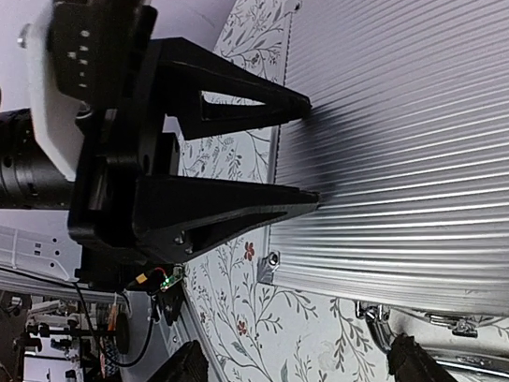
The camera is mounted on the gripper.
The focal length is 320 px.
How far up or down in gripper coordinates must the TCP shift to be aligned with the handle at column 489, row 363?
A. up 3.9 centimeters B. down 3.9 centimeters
B
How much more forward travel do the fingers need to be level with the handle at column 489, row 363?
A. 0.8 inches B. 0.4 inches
B
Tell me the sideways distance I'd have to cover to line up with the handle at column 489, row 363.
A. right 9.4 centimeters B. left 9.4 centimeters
A
